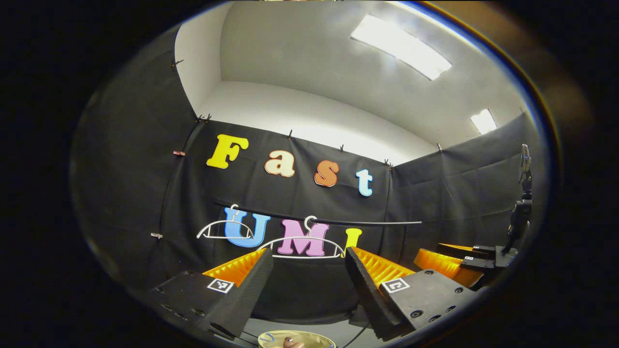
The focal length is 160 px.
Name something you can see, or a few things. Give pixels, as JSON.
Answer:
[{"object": "laundry hamper", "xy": [296, 338]}, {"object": "dark rail", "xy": [338, 220]}]

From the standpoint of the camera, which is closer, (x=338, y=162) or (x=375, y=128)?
(x=338, y=162)

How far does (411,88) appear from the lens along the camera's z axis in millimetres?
1522

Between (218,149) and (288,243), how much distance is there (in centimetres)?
98.1

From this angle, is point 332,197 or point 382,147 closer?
point 332,197

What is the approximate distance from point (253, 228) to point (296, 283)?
21.45 inches

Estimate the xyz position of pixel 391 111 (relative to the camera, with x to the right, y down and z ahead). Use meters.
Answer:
(1.374, -1.247, 2.110)

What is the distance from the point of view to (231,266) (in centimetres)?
11.3

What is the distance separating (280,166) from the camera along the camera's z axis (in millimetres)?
1188

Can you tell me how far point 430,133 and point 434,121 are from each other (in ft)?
1.174

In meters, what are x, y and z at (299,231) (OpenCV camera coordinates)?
(-0.073, 0.430, 1.020)

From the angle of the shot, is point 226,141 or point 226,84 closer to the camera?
point 226,141

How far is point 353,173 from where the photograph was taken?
131.7 cm

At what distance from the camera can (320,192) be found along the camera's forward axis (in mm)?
1180

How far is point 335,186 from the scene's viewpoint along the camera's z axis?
4.024 ft

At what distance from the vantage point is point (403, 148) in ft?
6.656

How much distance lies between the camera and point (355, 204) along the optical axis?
1.195m

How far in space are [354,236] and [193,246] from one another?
123.8 centimetres
